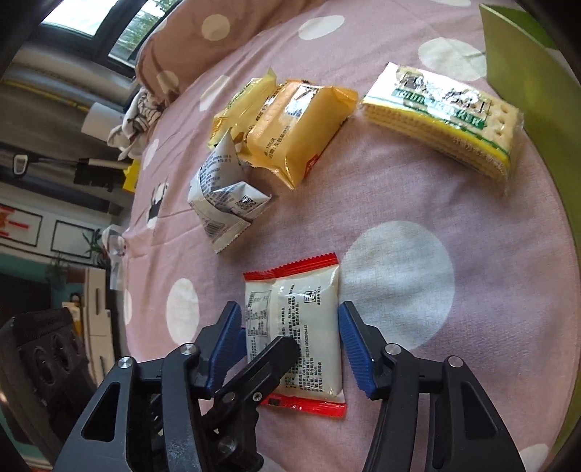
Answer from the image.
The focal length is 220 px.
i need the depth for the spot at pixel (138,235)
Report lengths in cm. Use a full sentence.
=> Looking through the camera, the spot at pixel (138,235) is about 30.0 centimetres away.
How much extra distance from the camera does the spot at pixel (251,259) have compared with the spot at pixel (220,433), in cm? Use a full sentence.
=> The additional distance from the camera to the spot at pixel (251,259), beyond the spot at pixel (220,433), is 11.0 centimetres.
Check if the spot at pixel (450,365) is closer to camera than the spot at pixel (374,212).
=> yes
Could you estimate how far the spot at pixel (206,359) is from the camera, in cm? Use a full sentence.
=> The spot at pixel (206,359) appears at a camera distance of 7.3 centimetres.
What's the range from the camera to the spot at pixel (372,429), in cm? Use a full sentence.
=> Along the camera's viewing axis, the spot at pixel (372,429) is 9.0 centimetres out.
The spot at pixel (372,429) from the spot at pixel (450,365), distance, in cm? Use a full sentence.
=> The Euclidean distance from the spot at pixel (372,429) to the spot at pixel (450,365) measures 7.0 centimetres.
